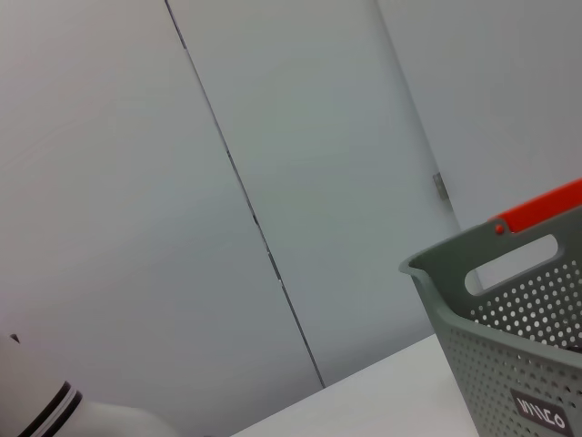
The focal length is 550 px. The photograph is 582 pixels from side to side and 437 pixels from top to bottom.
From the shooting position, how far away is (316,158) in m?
0.86

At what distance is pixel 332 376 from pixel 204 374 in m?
0.20

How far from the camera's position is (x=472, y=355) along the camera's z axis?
0.43 m

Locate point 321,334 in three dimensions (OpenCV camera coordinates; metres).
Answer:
(0.039, 0.184, 0.886)

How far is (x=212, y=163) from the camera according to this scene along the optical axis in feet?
2.80

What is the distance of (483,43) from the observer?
2.316 ft

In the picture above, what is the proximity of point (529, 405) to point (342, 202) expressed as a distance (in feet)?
1.74

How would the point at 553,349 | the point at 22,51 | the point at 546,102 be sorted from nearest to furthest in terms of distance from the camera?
the point at 553,349 → the point at 546,102 → the point at 22,51

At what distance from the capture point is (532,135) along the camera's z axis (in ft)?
2.19

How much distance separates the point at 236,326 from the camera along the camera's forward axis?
874mm

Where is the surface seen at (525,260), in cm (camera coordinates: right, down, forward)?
(31.7, 5.7, 77.2)

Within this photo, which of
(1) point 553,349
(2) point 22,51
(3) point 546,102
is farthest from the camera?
(2) point 22,51

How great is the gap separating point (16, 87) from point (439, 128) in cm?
63.4

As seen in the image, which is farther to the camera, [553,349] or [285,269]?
[285,269]

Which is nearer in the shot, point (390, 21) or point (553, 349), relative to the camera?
point (553, 349)

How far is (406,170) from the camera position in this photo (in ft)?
2.88

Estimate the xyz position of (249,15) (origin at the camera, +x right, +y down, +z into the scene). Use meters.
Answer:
(-0.072, -0.311, 0.844)

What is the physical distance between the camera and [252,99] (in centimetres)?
85.2

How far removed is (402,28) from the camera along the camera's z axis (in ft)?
2.72

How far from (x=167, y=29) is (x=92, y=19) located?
0.11 meters

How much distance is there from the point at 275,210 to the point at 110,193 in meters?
0.25

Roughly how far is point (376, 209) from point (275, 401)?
0.35m

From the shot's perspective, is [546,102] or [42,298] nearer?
[546,102]
